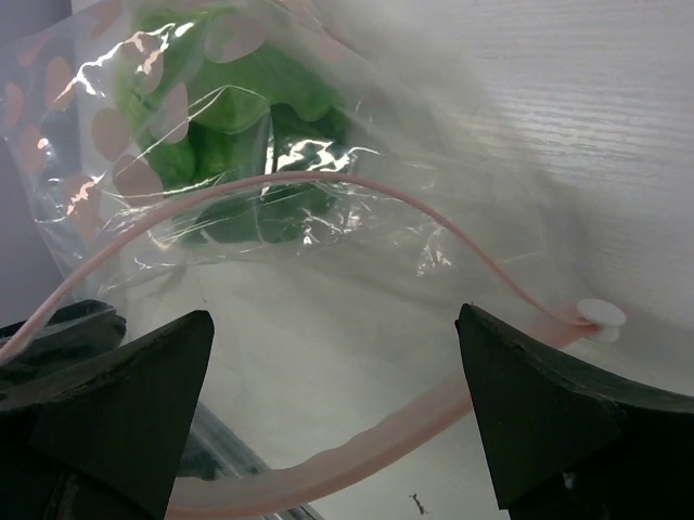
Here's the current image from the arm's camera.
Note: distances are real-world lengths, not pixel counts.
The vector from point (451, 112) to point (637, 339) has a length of 12.5 cm.
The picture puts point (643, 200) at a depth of 15.5 cm.
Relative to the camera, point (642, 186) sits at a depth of 15.4 cm.
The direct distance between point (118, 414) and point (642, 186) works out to 17.9 cm.
